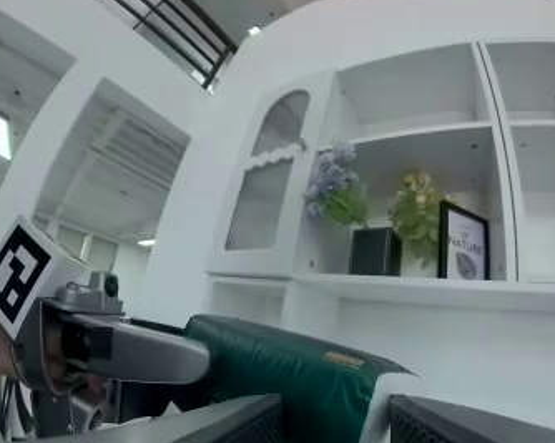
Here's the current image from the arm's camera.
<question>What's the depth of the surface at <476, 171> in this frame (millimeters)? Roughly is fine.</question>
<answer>Around 483 mm</answer>
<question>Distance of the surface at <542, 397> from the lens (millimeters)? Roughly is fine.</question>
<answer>Around 249 mm</answer>
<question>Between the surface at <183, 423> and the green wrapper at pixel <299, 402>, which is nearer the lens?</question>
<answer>The surface at <183, 423></answer>
